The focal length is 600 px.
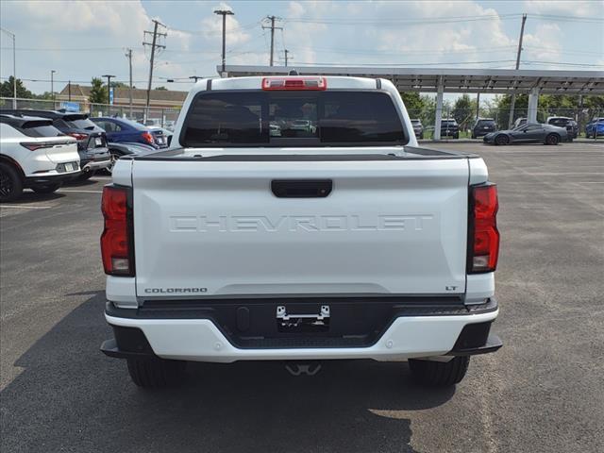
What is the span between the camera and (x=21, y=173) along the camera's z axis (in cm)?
1256

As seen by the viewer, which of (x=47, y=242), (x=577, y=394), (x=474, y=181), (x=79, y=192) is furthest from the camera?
(x=79, y=192)

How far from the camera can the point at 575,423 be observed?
3.63 meters

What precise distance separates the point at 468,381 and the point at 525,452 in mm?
935

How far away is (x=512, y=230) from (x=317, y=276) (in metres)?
7.57

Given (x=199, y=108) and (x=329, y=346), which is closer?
(x=329, y=346)

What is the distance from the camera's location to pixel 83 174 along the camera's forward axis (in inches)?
630

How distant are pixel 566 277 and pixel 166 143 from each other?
48.3 ft

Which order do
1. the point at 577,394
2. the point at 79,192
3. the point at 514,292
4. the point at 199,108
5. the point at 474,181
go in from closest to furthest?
the point at 474,181, the point at 577,394, the point at 199,108, the point at 514,292, the point at 79,192

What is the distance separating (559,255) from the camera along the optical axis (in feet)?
26.5

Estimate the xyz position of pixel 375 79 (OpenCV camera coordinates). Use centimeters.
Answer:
(61, -123, 502)

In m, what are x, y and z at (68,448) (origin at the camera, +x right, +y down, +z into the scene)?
(-1.33, 1.26, 3.40)

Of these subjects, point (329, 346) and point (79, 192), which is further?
point (79, 192)

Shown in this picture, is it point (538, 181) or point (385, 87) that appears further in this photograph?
point (538, 181)

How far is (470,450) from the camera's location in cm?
335

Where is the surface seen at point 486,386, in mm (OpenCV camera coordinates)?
(1281, 1110, 4156)

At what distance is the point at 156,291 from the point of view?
3.04 m

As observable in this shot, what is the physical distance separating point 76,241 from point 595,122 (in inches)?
1747

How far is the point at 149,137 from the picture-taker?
18453 mm

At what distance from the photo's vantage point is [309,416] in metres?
3.74

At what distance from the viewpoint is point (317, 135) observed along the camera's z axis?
4945 millimetres

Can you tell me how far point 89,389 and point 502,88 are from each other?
2016 inches

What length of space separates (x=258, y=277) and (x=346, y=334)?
1.80 feet
